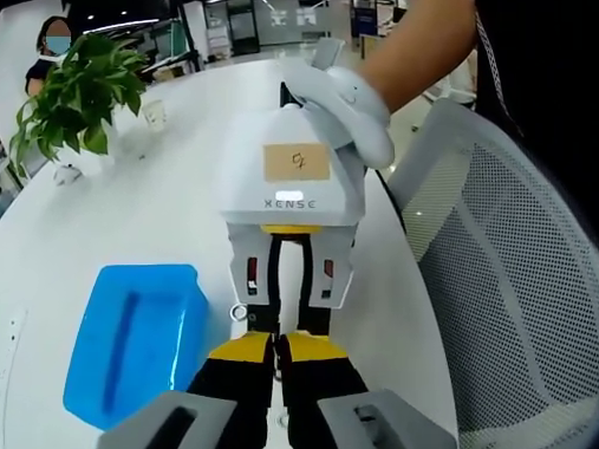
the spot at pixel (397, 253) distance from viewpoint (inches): 10.8
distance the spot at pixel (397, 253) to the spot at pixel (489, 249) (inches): 4.5
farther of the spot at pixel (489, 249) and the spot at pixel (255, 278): spot at pixel (489, 249)
